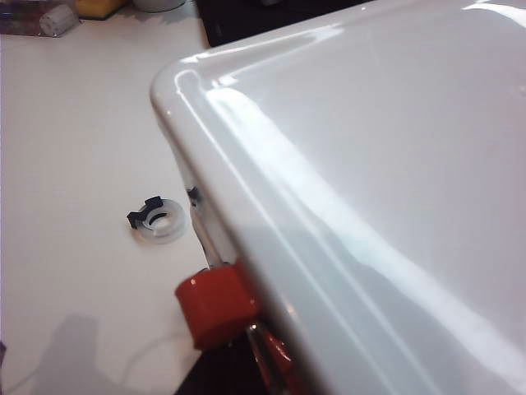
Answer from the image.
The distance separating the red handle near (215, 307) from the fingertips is 4.7 cm.
